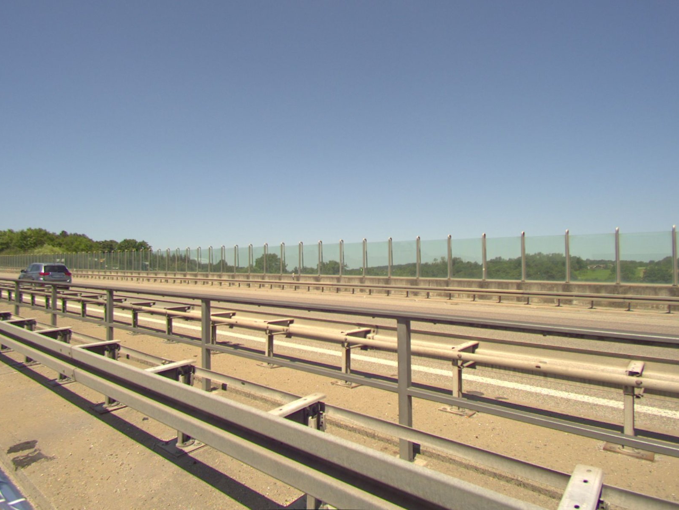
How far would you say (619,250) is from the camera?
1965 cm

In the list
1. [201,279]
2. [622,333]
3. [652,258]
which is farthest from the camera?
[201,279]

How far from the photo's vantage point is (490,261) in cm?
2340

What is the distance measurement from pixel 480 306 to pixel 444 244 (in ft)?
14.9

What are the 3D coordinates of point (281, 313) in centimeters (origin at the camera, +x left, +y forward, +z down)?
(198, 1443, 196)

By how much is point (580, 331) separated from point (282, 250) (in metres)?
24.4

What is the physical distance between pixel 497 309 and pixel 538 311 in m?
1.68

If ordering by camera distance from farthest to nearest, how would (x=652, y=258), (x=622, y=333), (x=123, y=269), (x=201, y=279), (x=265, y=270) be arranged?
(x=123, y=269) → (x=201, y=279) → (x=265, y=270) → (x=652, y=258) → (x=622, y=333)

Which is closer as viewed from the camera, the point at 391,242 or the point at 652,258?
the point at 652,258

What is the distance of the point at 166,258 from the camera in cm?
4459

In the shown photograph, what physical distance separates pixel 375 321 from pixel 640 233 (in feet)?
46.0

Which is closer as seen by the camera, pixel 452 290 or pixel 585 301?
pixel 585 301

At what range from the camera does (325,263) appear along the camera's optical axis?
102 feet

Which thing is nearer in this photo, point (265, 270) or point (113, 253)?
point (265, 270)

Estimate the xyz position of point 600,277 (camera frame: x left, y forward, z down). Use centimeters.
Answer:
(-1201, 2018, 102)

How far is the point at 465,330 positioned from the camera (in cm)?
1116

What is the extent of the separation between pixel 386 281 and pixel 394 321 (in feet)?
46.0

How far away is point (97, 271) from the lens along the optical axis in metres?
56.3

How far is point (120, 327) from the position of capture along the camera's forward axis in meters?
8.99

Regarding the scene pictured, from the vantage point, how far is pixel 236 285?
36.8 m

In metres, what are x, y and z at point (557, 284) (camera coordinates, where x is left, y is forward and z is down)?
(-10.51, 21.04, 1.38)

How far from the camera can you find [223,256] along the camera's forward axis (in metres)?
38.4

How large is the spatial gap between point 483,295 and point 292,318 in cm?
1248
